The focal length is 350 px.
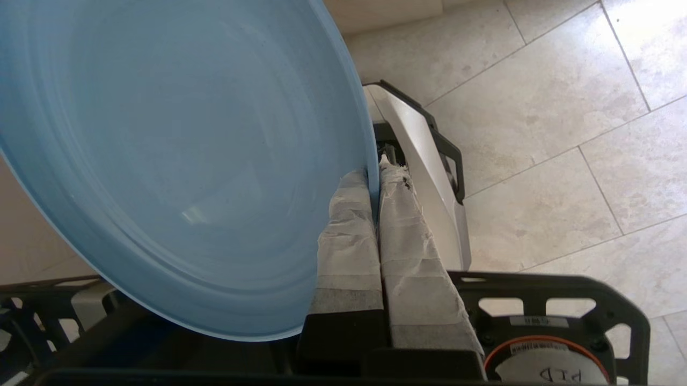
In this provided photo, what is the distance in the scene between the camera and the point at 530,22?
0.926 m

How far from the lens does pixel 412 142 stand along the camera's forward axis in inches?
34.52

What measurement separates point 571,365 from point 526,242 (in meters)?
1.030

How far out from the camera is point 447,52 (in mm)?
1010

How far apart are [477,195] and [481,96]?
1.060ft

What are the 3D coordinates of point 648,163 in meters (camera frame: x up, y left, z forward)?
(0.088, -0.867, 0.986)

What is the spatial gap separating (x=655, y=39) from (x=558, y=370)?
1.025 meters

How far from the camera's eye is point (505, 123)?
3.429ft

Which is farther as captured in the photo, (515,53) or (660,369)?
(660,369)

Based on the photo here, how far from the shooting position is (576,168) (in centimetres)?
104.1

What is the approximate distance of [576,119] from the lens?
3.248ft

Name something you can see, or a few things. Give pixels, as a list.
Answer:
- plate [177, 161]

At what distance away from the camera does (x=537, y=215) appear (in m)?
1.131

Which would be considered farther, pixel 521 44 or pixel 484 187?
pixel 484 187

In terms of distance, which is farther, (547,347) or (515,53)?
(515,53)

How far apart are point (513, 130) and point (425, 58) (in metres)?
0.343

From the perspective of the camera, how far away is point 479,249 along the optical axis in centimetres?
123.6

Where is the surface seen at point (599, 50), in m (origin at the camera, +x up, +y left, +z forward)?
(0.381, -0.671, 0.910)
